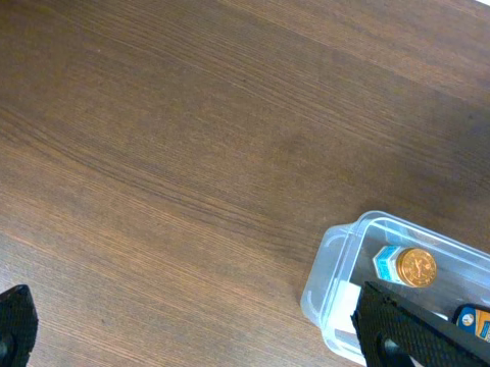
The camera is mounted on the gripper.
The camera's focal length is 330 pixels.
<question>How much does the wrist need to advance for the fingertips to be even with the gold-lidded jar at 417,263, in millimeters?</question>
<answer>199 mm.</answer>
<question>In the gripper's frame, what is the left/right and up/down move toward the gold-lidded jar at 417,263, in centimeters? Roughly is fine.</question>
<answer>Right by 23 cm and down by 15 cm.</answer>
